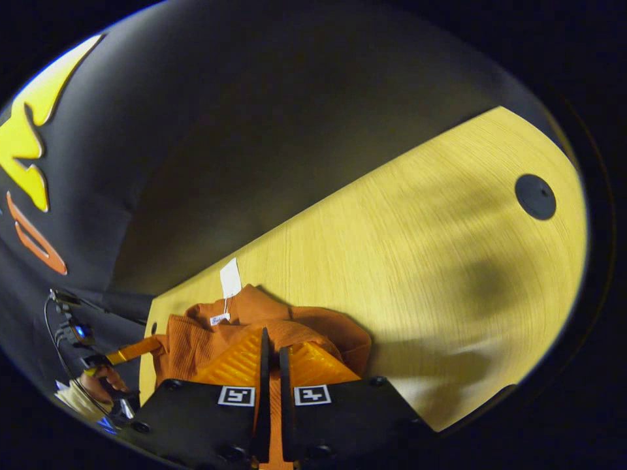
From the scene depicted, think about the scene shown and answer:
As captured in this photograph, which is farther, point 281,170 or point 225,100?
point 281,170

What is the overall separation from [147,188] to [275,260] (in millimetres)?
230

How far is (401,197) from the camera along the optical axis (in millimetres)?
250

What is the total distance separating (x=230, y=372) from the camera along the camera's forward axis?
0.244 feet

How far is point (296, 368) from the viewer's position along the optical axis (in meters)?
0.087

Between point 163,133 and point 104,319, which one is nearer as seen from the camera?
point 163,133

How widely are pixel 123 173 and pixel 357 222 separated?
0.312 meters

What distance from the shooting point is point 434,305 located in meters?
0.165

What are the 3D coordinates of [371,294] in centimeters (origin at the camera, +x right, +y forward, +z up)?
(6.4, 21.2, -7.0)

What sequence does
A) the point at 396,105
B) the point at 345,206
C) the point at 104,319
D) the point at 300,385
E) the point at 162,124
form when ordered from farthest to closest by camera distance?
1. the point at 104,319
2. the point at 345,206
3. the point at 396,105
4. the point at 162,124
5. the point at 300,385

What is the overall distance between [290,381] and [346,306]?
154 mm

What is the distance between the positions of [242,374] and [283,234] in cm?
29.0

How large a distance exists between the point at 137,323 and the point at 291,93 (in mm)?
1118

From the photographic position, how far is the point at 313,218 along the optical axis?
0.331m

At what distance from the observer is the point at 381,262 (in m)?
0.226

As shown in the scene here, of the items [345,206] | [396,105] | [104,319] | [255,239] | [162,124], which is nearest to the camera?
[162,124]

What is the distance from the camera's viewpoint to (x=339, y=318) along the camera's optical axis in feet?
0.645

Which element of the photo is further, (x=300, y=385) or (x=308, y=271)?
(x=308, y=271)

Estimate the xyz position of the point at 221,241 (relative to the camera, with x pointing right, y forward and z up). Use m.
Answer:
(-0.174, 0.373, -0.015)

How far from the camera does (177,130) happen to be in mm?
159

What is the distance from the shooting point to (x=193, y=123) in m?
0.160

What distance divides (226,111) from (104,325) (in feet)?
3.631

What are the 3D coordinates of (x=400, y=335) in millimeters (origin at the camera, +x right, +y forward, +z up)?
(88, 169, -105)
